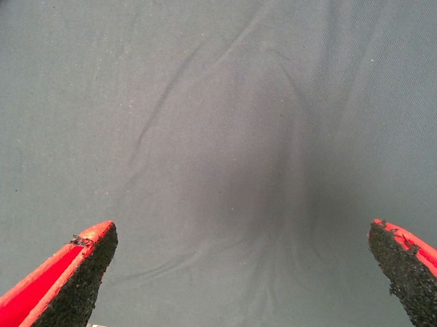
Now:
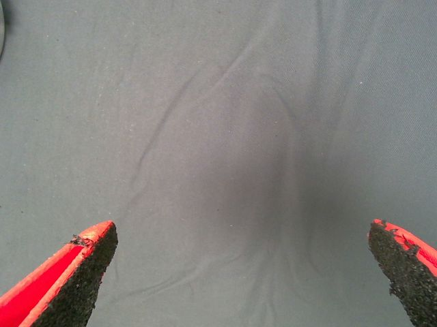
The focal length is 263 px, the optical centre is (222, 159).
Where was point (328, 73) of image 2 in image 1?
[338, 49]
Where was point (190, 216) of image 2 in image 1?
[190, 198]
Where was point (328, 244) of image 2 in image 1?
[332, 230]
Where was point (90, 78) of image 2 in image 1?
[88, 49]
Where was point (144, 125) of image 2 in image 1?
[144, 101]
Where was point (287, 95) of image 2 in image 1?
[294, 71]
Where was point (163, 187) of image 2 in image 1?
[163, 166]
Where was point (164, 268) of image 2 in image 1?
[163, 252]
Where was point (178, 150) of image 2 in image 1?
[179, 129]
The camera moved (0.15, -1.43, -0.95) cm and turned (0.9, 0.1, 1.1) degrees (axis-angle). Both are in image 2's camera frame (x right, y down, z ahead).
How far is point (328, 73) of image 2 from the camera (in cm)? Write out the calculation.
Match in image 1: (338, 49)
Lens distortion: small
With the camera's turn undone = (338, 49) rotated by (-0.9, -0.1, -1.1) degrees = (335, 52)
Shift in y = 52 - 73 = -21 px
Pixels from centre = 52 - 159 = -107 px
Depth = (focal length * move down - pixels from centre * move ahead) / shift = (263 * (-1.43) - (-107) * (-0.95)) / (-21) = (-376.09 - 101.65) / (-21) = -477.74 / (-21) = 22.7 cm
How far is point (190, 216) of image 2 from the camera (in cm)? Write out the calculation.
Match in image 1: (190, 198)
Lens distortion: small
With the camera's turn undone = (190, 198) rotated by (-0.9, -0.1, -1.1) degrees = (190, 203)
Shift in y = 203 - 216 = -13 px
Pixels from centre = 203 - 159 = 44 px
Depth = (focal length * move down - pixels from centre * move ahead) / shift = (263 * (-1.43) - 44 * (-0.95)) / (-13) = (-376.09 - (-41.8)) / (-13) = -334.29 / (-13) = 25.7 cm
